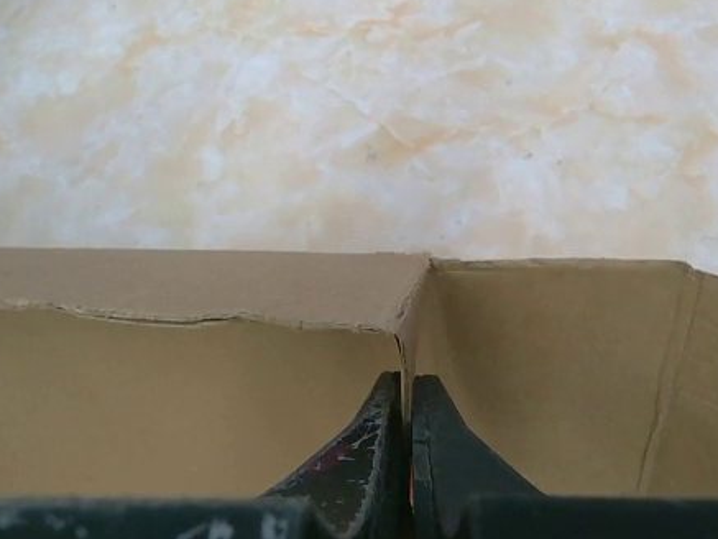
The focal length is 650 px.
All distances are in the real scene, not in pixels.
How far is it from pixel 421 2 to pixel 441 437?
1.192 feet

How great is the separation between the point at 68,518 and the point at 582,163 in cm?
33.8

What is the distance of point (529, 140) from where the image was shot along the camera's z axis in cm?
34.9

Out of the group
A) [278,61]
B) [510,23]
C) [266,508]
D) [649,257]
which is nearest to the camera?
[266,508]

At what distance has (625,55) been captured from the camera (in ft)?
1.182

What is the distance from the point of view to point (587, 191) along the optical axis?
1.078 ft

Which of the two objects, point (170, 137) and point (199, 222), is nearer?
point (199, 222)

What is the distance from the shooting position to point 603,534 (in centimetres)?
3.1

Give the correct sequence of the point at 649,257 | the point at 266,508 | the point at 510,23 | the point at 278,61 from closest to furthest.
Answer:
1. the point at 266,508
2. the point at 649,257
3. the point at 510,23
4. the point at 278,61

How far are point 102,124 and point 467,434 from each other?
1.251 feet

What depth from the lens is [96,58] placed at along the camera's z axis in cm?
44.8

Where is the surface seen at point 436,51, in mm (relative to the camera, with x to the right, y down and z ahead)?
(47, -129, 390)

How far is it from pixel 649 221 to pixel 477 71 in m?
0.135

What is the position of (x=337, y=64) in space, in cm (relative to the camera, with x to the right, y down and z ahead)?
(-1.2, -12.3, 40.1)

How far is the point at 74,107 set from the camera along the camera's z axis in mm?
432

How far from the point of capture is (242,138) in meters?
0.392

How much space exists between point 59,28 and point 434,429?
18.19 inches

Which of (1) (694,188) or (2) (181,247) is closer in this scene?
(1) (694,188)

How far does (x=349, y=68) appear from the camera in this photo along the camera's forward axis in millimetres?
398

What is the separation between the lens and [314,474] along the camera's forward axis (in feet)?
0.289

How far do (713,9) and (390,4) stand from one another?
192 millimetres

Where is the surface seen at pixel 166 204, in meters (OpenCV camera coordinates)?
(-0.109, -0.037, 0.384)

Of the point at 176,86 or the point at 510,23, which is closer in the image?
the point at 510,23
